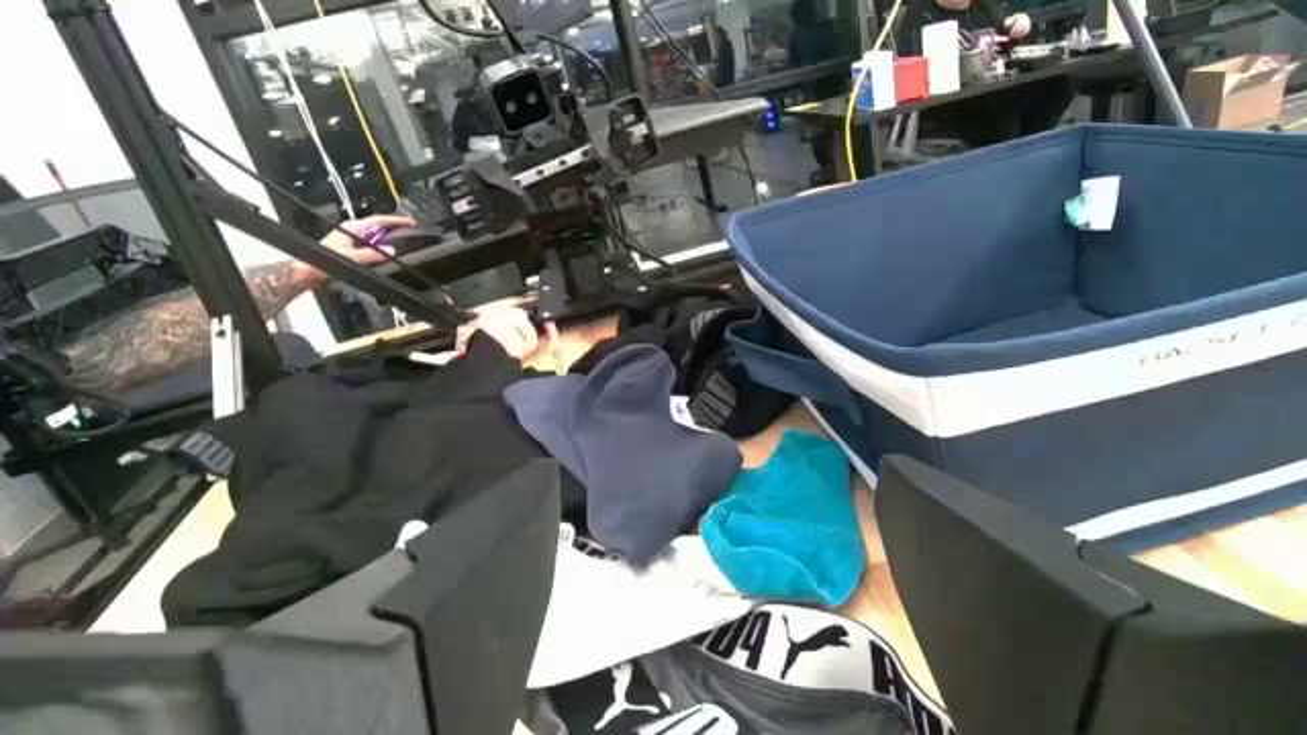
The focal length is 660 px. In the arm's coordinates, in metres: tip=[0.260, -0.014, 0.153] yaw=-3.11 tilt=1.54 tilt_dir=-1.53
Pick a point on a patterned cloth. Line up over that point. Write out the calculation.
Patterned cloth: at (797, 664)
Spot straight below the gripper: below the picture
Error right in the picture ≈ 0.004 m
Error up in the picture ≈ 0.097 m
Picture right, in the arm's axes = (cos(yaw), sin(yaw)) = (cos(-3.11), sin(-3.11)) = (-1.000, -0.032)
Picture up, in the arm's axes = (-sin(yaw), cos(yaw)) = (0.032, -1.000)
Move = error right × picture right + error up × picture up = 0.004 × (-1.000, -0.032) + 0.097 × (0.032, -1.000) = (-0.001, -0.097) m
Goal = tip + move = (0.260, -0.014) + (-0.001, -0.097) = (0.259, -0.111) m
Length of the move = √((-0.001)² + (-0.097)²) = 0.097 m
Lined up before the move (within 0.02 m)? 0.097 ≥ 0.02, so no
